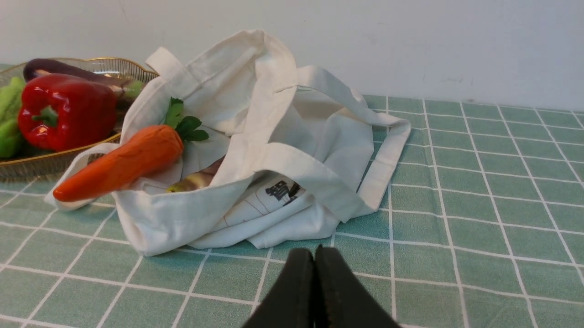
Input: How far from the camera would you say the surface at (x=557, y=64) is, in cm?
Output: ~51.8 cm
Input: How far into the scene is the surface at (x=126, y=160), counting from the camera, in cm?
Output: ~32.0 cm
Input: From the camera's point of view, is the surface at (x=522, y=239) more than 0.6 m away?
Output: No
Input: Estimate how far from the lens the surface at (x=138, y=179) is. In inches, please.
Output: ~13.1 in
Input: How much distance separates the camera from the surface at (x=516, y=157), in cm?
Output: ~45.4 cm
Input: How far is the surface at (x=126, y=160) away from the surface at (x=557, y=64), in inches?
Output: ~20.3 in
